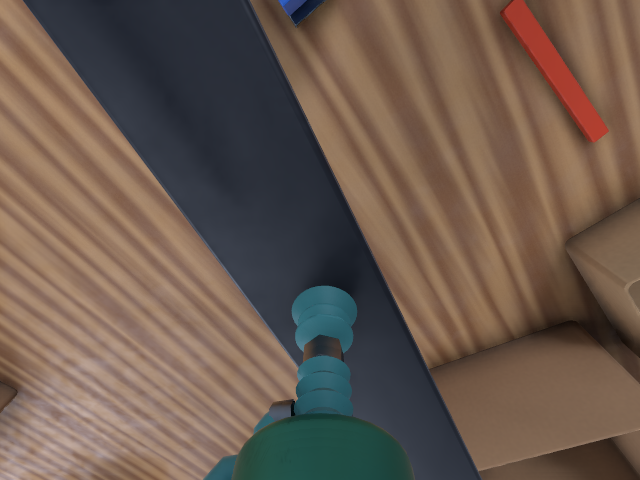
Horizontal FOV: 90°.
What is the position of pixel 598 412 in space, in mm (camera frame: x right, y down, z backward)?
(330, 204, -377)

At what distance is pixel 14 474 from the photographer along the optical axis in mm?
720

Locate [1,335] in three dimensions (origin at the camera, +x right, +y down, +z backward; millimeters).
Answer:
(-521, 156, -521)

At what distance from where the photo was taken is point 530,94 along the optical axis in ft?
1.12

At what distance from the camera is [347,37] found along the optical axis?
321 millimetres

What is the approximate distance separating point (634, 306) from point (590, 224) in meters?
0.11

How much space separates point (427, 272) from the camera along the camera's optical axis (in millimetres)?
449

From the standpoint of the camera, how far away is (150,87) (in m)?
0.09

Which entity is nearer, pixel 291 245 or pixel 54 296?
pixel 291 245

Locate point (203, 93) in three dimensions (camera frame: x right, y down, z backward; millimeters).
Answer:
(-32, -40, -87)

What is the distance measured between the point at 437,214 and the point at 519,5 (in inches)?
8.66

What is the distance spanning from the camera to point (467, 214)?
408 mm

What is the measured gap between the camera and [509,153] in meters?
0.37

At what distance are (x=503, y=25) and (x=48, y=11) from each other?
14.79 inches

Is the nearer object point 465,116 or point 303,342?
point 303,342

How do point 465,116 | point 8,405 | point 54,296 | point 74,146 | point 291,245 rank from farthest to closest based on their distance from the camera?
point 8,405, point 54,296, point 74,146, point 465,116, point 291,245

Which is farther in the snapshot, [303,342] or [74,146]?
[74,146]

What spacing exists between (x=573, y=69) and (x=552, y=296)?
11.88 inches

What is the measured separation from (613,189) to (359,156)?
31.4 centimetres

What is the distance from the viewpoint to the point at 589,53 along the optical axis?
1.062 feet

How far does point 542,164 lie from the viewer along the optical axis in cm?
37.6

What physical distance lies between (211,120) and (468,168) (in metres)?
0.36

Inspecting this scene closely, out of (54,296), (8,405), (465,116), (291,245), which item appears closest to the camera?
(291,245)
